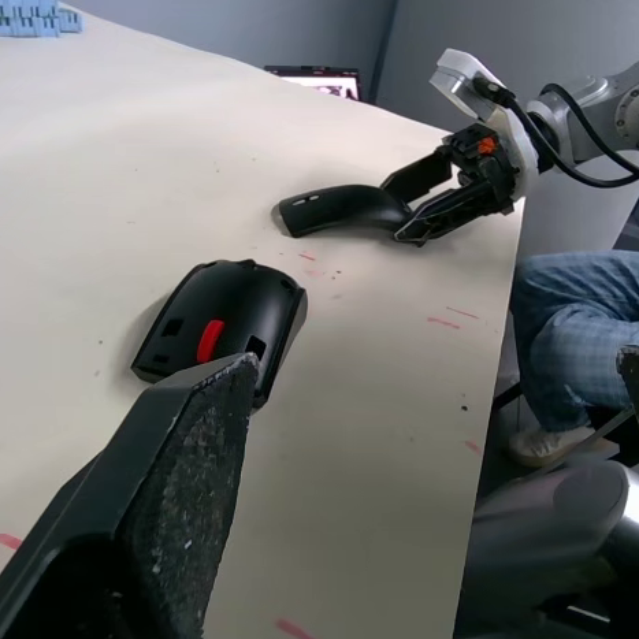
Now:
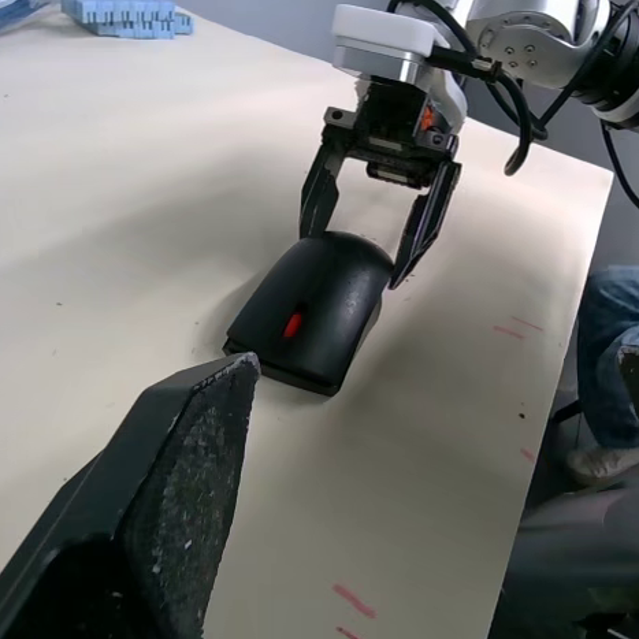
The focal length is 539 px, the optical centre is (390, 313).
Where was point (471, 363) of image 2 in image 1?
[407, 358]
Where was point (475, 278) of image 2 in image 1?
[404, 270]
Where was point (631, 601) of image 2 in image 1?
[586, 579]
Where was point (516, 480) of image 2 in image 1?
[465, 477]
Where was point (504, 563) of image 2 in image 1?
[461, 567]
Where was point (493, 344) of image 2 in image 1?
[428, 336]
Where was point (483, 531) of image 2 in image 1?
[436, 536]
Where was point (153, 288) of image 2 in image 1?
[47, 307]
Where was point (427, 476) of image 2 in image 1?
[371, 484]
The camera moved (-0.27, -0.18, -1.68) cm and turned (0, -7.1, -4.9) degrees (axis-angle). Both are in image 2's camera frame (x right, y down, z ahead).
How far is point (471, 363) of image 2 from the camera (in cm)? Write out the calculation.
Same point in image 1: (407, 358)
Lens distortion: small
Corrected for the turn = (407, 358) rotated by (0, 7.1, 4.9) degrees = (470, 363)
Shift in x = 470 − 471 = -1 px, too small to triangulate
Depth by eye ≈ 29.7 cm
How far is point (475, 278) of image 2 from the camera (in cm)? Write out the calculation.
Same point in image 1: (404, 270)
Lens distortion: small
Corrected for the turn = (404, 270) rotated by (0, 7.1, 4.9) degrees = (475, 274)
Shift in y = 274 − 278 = -4 px, too small to triangulate
Depth by eye ≈ 38.1 cm
